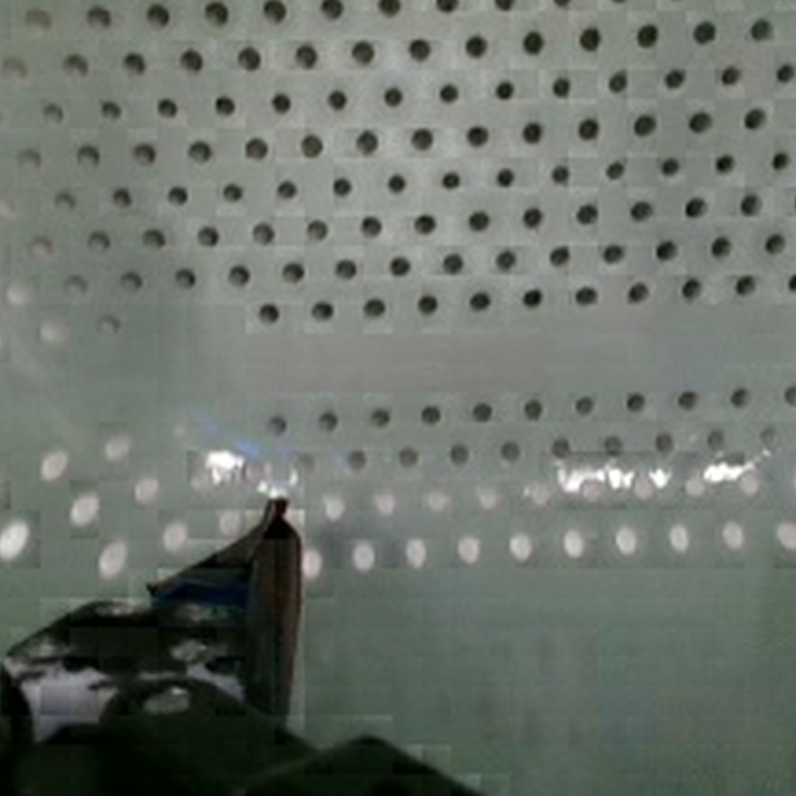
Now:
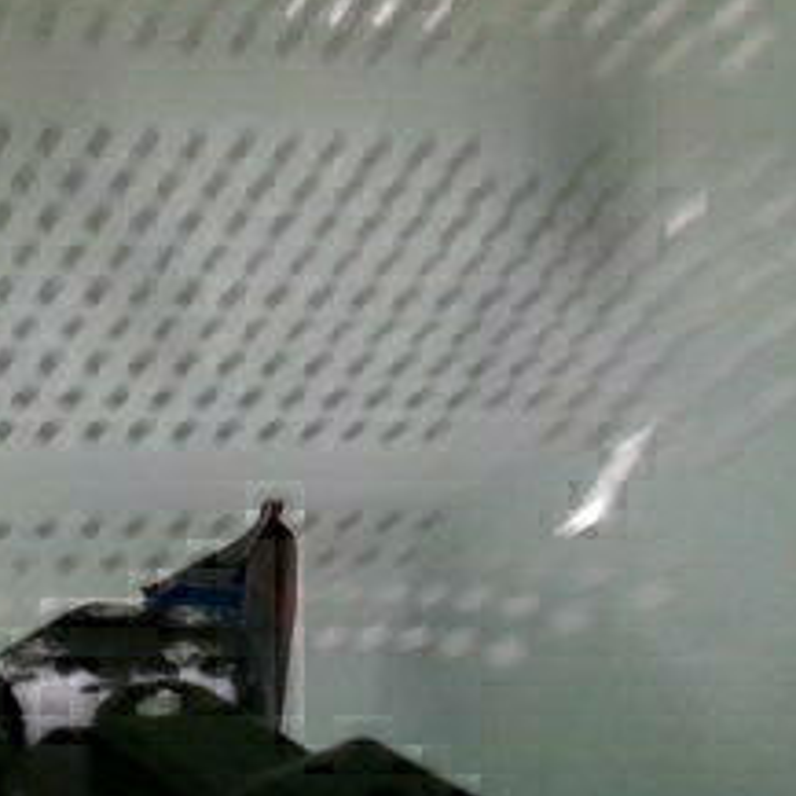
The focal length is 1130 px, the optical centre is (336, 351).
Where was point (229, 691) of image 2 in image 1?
on the gripper
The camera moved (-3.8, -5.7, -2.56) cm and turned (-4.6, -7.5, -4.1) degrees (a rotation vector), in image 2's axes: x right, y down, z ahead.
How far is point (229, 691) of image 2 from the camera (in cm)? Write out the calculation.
Same point in image 1: it moves with the camera, so can't triangulate
Depth by eye ≈ 10.9 cm
